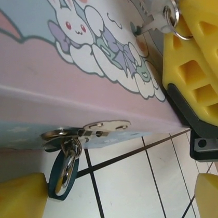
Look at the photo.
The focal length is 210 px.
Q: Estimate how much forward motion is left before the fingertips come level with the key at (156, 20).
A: Approximately 2.1 centimeters.
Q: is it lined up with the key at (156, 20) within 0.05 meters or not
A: No.
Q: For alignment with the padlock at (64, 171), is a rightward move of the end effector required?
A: No.
